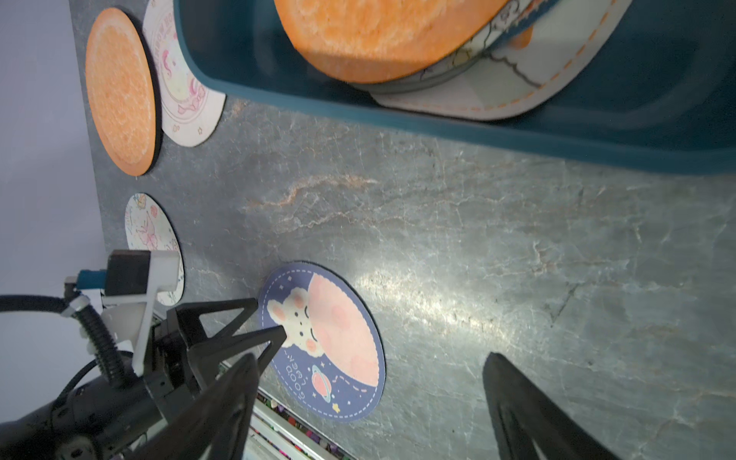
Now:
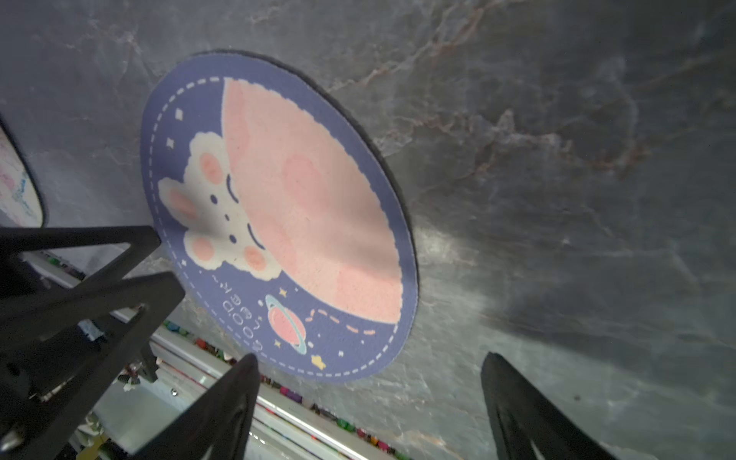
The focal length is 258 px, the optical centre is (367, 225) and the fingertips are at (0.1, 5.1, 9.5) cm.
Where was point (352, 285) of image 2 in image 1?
[356, 365]
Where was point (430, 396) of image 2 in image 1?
[393, 431]
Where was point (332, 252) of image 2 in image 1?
[348, 348]
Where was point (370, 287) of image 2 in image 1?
[364, 367]
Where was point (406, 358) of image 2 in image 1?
[381, 407]
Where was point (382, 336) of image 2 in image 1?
[370, 393]
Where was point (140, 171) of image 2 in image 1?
[258, 293]
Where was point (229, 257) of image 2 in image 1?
[297, 342]
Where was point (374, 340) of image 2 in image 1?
[366, 395]
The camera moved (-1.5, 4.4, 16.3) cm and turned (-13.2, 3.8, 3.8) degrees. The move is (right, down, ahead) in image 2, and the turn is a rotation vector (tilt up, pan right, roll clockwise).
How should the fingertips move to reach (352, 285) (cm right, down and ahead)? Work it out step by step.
In image 1: (356, 365)
Lens distortion: small, but non-square pixels can throw off triangulation
Estimated depth ~ 12.4 cm
Right of the camera ~ -0.7 cm
Down from the camera ~ 2.7 cm
From the fingertips = (right, down, depth) - fingertips = (-0.7, 2.7, 12.4) - (0.1, 5.1, 9.5) = (-0.8, -2.4, 2.9) cm
Between the fingers? no
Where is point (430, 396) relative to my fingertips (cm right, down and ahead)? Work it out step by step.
In image 1: (393, 431)
Lens distortion: small, but non-square pixels can throw off triangulation
Estimated depth ~ 13.5 cm
Right of the camera ~ 3.3 cm
Down from the camera ~ 8.4 cm
From the fingertips = (right, down, depth) - fingertips = (3.3, 8.4, 13.5) - (0.1, 5.1, 9.5) = (3.2, 3.3, 4.0) cm
Between the fingers? no
